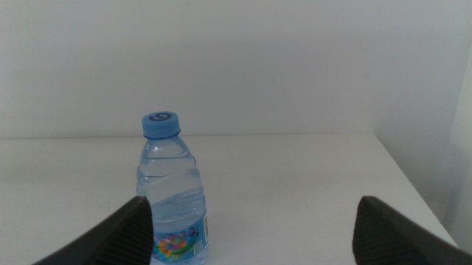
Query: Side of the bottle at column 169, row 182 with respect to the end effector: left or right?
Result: It's left for the bottle at column 169, row 182.
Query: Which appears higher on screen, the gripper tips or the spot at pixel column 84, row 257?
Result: The gripper tips are higher in the shot.
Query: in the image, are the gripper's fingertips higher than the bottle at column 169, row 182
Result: No.
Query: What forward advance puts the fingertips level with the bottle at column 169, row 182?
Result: I'd say 17.1 centimeters.
